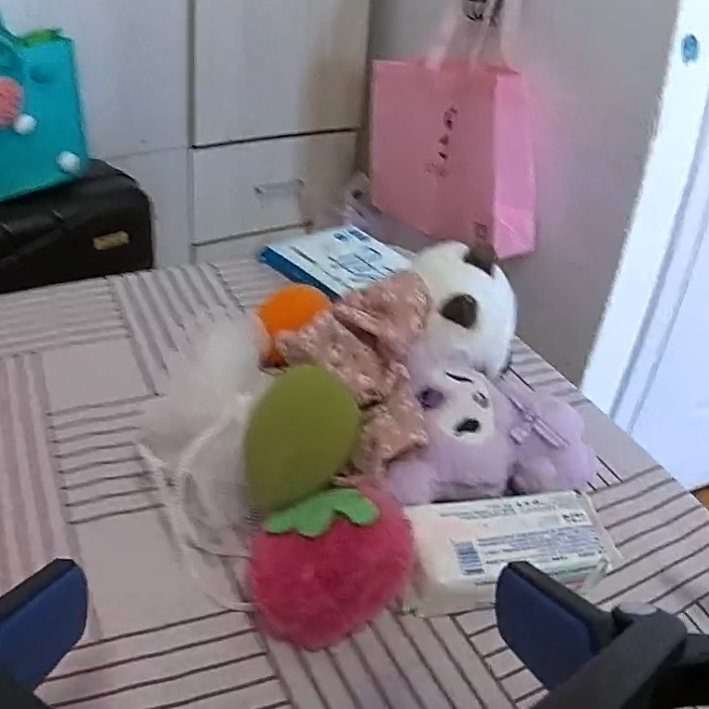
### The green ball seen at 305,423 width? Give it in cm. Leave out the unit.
5.1

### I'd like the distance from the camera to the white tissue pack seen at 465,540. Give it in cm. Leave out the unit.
25.2

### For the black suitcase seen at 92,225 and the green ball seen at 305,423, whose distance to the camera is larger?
black suitcase

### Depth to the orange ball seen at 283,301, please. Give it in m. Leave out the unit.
0.364

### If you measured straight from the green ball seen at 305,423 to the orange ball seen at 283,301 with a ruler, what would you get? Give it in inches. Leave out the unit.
5.2

